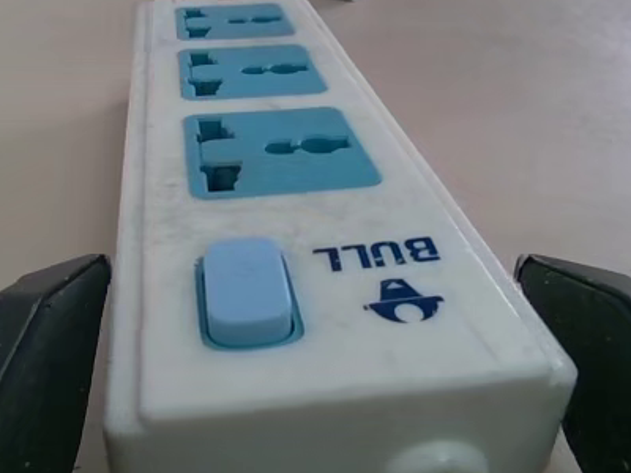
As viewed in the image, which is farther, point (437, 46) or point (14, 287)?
point (437, 46)

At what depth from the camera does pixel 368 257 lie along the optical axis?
91mm

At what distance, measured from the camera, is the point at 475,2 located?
322 millimetres

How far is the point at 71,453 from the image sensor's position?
8.2 centimetres

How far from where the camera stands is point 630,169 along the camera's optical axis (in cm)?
18.8

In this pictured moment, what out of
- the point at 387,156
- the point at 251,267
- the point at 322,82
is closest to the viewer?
the point at 251,267

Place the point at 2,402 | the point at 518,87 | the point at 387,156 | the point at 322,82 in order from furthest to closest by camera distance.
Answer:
the point at 518,87 > the point at 322,82 > the point at 387,156 > the point at 2,402

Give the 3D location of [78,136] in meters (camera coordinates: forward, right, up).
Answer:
(0.189, -0.075, 0.032)

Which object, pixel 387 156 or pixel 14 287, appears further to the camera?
pixel 387 156

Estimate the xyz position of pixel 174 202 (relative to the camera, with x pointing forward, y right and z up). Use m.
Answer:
(0.101, -0.023, 0.006)

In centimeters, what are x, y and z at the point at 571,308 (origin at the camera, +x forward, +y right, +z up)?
(9.1, 3.6, -1.0)

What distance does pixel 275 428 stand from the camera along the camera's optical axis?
71 mm

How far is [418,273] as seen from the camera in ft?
0.29

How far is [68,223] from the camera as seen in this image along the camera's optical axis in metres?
0.15

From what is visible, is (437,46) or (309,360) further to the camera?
(437,46)

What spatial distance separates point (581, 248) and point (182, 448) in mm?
117

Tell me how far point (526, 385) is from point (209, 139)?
0.265 feet

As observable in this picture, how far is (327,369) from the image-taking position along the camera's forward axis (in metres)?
0.07

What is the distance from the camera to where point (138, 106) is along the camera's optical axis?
13.6 centimetres

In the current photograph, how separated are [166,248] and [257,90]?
62mm

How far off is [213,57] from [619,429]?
12.2 centimetres

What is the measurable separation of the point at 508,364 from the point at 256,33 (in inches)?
5.03
